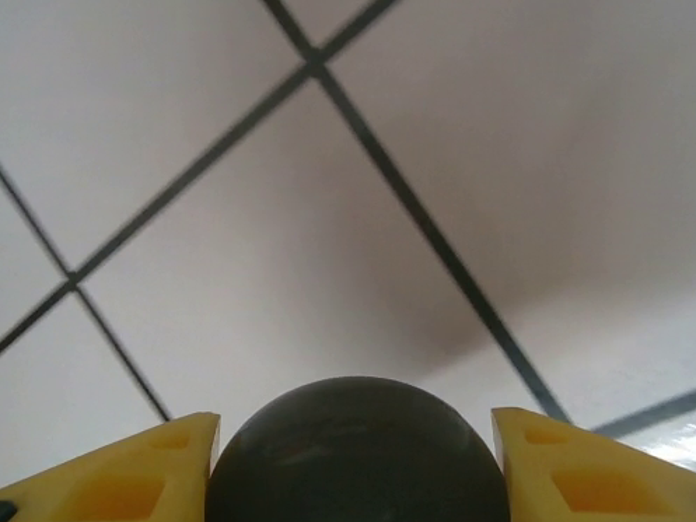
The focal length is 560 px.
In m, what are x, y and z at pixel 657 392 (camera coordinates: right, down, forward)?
(0.063, 0.027, 0.112)

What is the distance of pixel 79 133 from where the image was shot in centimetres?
14.7

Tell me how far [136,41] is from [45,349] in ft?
0.339

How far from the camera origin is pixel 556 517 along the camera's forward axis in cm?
6.5

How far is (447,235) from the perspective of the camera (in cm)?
11.9

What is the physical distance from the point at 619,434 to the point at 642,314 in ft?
0.090

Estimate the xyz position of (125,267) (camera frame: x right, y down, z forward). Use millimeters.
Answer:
(-62, 2, 154)

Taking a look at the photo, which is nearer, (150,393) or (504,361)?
(504,361)

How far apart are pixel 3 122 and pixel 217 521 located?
136mm

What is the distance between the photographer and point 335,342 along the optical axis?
13.6 cm

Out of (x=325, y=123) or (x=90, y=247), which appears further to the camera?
(x=90, y=247)

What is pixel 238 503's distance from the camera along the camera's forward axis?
0.076 m

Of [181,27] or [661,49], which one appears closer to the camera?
[661,49]

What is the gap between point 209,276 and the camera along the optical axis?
14.4 cm

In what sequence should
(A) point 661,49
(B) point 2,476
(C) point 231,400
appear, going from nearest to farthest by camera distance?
(A) point 661,49 < (C) point 231,400 < (B) point 2,476

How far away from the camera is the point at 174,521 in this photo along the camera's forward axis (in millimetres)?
69

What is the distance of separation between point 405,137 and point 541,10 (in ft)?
0.115

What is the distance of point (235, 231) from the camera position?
13.7 centimetres

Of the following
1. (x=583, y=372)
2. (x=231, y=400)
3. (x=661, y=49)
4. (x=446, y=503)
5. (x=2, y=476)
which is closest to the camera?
(x=446, y=503)

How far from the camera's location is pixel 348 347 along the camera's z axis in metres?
0.135

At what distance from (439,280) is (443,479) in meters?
0.054

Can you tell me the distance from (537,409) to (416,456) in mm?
57

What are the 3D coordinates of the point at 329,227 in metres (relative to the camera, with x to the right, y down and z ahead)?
(-0.004, -0.008, 0.128)
